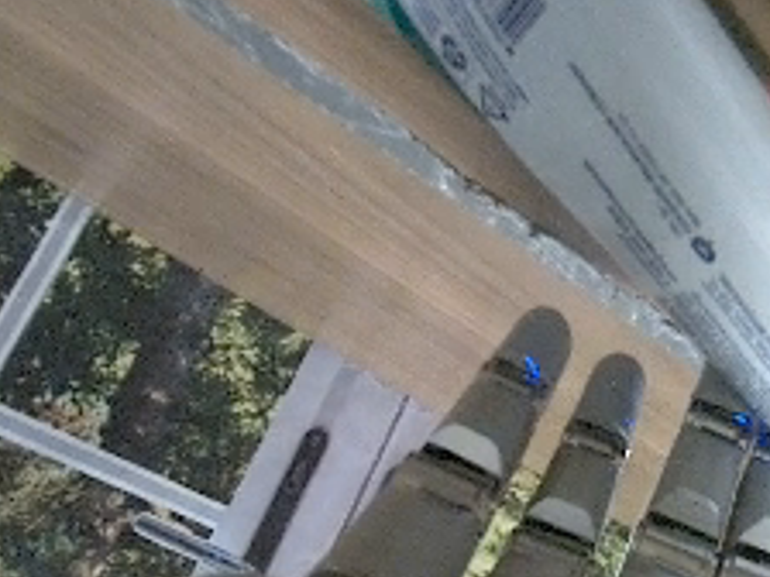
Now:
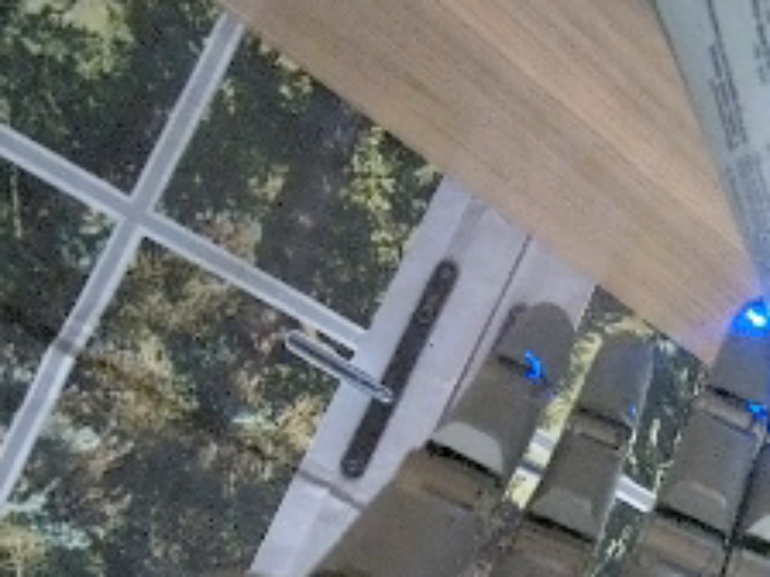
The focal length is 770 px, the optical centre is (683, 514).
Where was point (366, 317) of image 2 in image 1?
[226, 492]
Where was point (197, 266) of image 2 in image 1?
[33, 452]
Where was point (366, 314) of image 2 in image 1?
[226, 489]
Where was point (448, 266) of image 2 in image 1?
[318, 433]
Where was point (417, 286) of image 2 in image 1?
[284, 456]
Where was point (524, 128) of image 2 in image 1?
[375, 305]
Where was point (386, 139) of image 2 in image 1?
[249, 310]
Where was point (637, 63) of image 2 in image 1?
[462, 254]
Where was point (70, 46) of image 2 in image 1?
out of view
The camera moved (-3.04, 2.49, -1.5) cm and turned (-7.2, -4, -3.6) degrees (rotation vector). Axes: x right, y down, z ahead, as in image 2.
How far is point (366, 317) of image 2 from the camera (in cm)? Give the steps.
Same point in image 1: (226, 492)
Lens distortion: small, but non-square pixels can throw off triangulation
Depth by eye ≈ 42.1 cm
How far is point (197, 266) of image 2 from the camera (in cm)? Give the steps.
Same point in image 1: (33, 452)
Lens distortion: small, but non-square pixels can throw off triangulation
Depth by eye ≈ 39.3 cm
